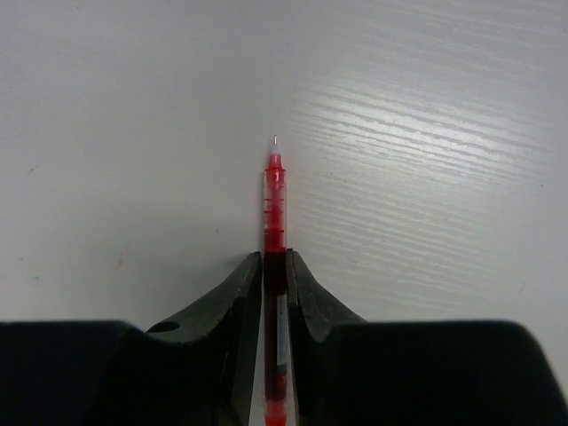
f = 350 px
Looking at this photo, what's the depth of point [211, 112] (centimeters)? 15.0 centimetres
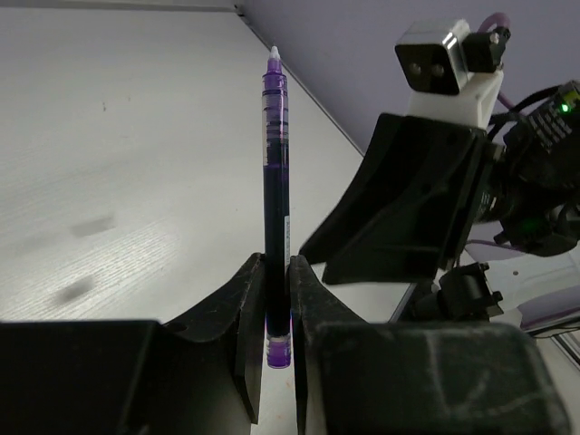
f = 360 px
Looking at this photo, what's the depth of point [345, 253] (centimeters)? 20.6 centimetres
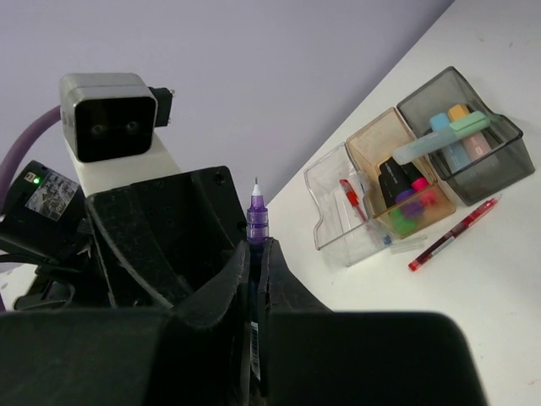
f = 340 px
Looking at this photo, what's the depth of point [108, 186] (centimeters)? 18.0 centimetres
